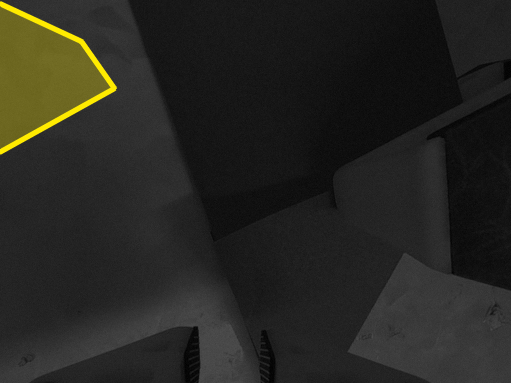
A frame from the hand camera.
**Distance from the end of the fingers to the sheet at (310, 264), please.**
approx 6.3 cm

